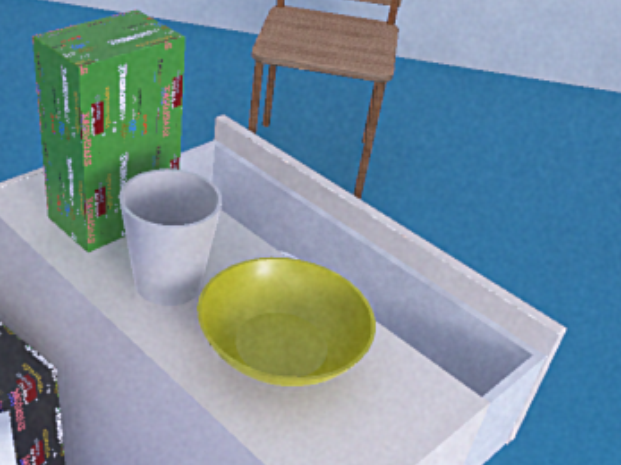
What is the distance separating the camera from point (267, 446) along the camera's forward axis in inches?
21.37

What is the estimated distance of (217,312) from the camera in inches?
24.22

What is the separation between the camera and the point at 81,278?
2.137 feet

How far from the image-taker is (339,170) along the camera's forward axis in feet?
9.453

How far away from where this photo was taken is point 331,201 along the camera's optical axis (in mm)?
828

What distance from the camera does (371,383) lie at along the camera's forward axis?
604 millimetres

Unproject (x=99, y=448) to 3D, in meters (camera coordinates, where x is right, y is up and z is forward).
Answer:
(-0.200, -0.205, 0.739)

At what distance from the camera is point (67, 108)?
60.9 centimetres

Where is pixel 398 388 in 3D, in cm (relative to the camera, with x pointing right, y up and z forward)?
(6.5, -11.7, 60.4)

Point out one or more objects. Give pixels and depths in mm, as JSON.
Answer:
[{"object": "bowl", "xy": [285, 321], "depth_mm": 640}, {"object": "cup", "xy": [169, 249], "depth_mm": 594}, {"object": "box", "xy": [106, 117], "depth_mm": 618}]

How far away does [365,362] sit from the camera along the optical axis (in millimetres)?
622
